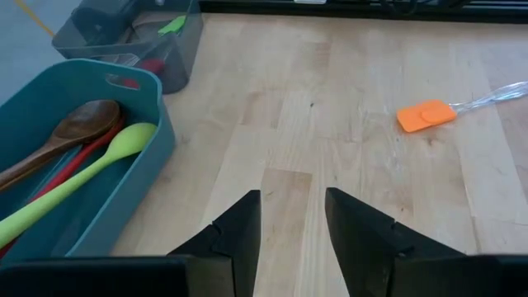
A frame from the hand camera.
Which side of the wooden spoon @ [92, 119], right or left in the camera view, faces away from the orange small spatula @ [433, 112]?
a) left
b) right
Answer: a
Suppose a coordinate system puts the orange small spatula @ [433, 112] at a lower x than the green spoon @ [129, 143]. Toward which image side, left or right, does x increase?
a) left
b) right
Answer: a
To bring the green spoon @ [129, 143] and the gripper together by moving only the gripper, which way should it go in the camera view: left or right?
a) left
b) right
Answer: a
